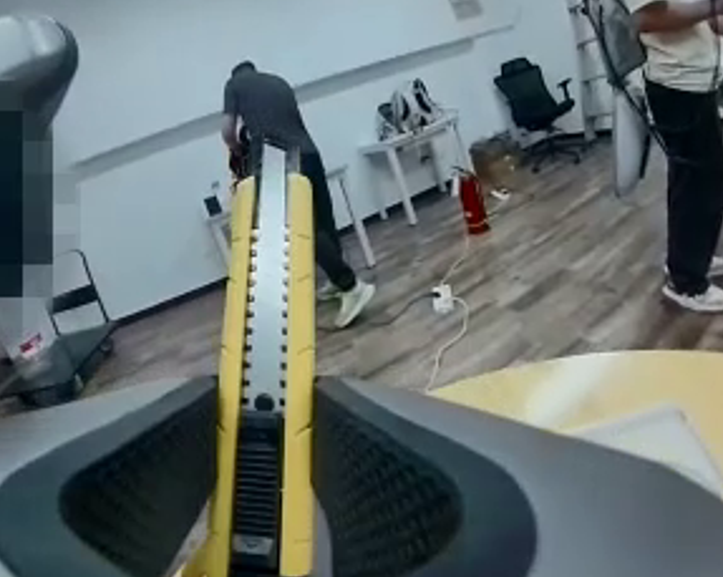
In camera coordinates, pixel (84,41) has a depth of 1.86 meters.
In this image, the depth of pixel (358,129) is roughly 2.96 meters.
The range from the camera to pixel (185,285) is 2.82 meters.
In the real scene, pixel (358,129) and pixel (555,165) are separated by 1.64 meters, point to point.
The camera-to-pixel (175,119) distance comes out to 2.36 meters.
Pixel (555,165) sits 2.96 meters from the camera.
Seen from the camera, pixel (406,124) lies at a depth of 2.70 meters.
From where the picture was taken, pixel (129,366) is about 2.11 meters away.
